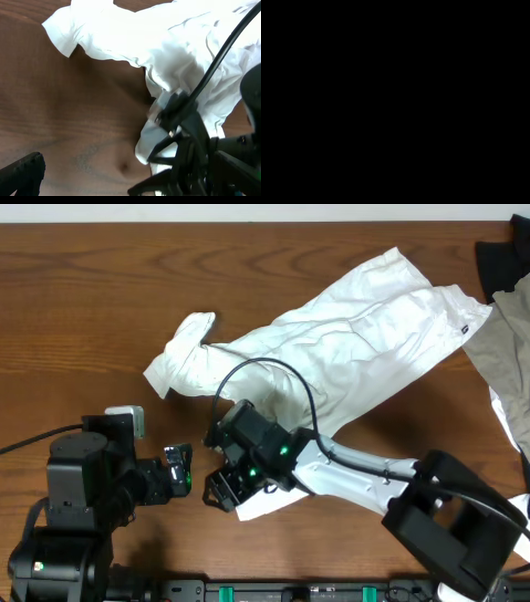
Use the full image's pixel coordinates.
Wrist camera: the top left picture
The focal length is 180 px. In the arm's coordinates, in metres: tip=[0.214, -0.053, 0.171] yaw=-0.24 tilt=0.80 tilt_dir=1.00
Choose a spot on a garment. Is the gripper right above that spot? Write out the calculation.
Garment: pixel (181, 49)
Where the gripper would land: (87, 153)
Gap right in the image ~ 0.166 m
Gap up in the image ~ 0.196 m
Image right, in the arm's axes = (cos(yaw), sin(yaw)) = (cos(-0.24), sin(-0.24)) = (0.971, -0.238)
Image up, in the arm's axes = (-sin(yaw), cos(yaw)) = (0.238, 0.971)
Move = gap right * image right + gap up * image up = 0.166 * (0.971, -0.238) + 0.196 * (0.238, 0.971) = (0.208, 0.151) m
Goal = tip + move = (0.214, -0.053) + (0.208, 0.151) = (0.422, 0.098) m
Distance to move = sqrt(0.208**2 + 0.151**2) = 0.257 m
Lined up (within 0.02 m)? 0.257 >= 0.02, so no
